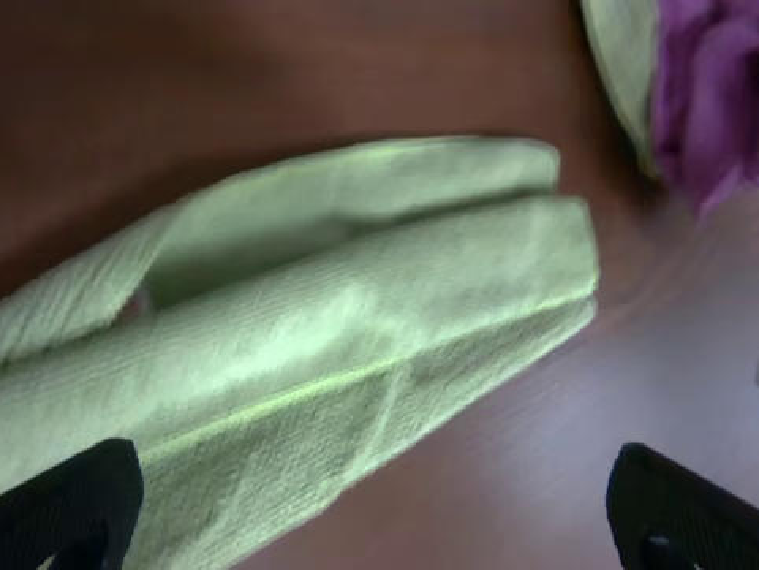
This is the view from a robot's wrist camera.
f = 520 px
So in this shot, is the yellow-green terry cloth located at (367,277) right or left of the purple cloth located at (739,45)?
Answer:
Left.
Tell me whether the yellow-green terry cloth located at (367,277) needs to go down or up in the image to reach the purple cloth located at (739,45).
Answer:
Up.
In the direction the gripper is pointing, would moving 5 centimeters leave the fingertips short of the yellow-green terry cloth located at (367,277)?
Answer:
Yes.
